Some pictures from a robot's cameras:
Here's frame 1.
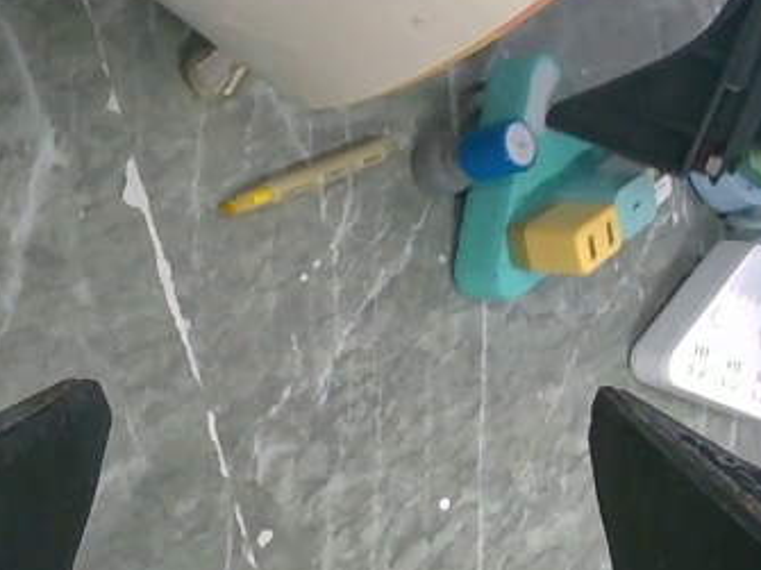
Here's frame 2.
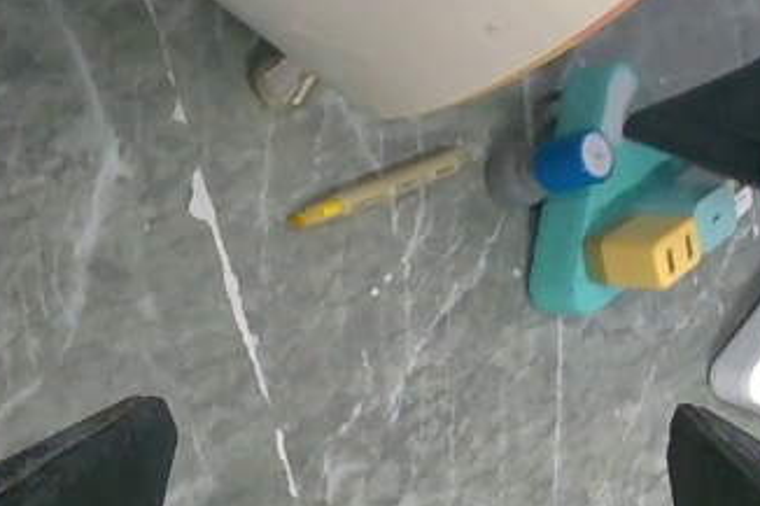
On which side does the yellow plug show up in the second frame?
Right
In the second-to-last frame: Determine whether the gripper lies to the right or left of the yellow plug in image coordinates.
Left
